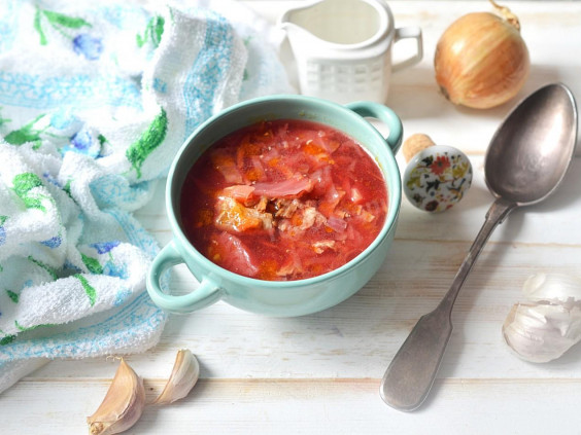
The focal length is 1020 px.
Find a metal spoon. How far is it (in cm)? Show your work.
Position in the image: (513, 185)
Edge pixels: (392, 404), (566, 86)
Size in the image = √((566 − 392)² + (404 − 86)²) = 362 px
Actual size ≈ 19.6 cm
Distance = focal length × actual size ÷ size in the image = 1020 × 19.6 ÷ 362 = 55.2 cm
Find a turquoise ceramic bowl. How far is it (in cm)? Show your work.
Position in the image: (276, 289)
Edge pixels: (175, 312), (387, 108)
Size in the image = √((387 − 175)² + (312 − 108)²) = 294 px
Actual size ≈ 13.6 cm
Distance = focal length × actual size ÷ size in the image = 1020 × 13.6 ÷ 294 = 47.2 cm
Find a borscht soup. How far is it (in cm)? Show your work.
Position in the image: (283, 200)
Edge pixels: (180, 208), (386, 193)
Size in the image = √((386 − 180)² + (208 − 193)²) = 207 px
Actual size ≈ 9.9 cm
Distance = focal length × actual size ÷ size in the image = 1020 × 9.9 ÷ 207 = 48.8 cm
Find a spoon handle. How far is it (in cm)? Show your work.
Position in the image: (434, 332)
Edge pixels: (392, 406), (504, 201)
Size in the image = √((504 − 392)² + (406 − 201)²) = 234 px
Actual size ≈ 11.2 cm
Distance = focal length × actual size ÷ size in the image = 1020 × 11.2 ÷ 234 = 48.8 cm
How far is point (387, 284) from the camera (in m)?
0.52
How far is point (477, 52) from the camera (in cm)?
56.4
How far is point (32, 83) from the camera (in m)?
0.56
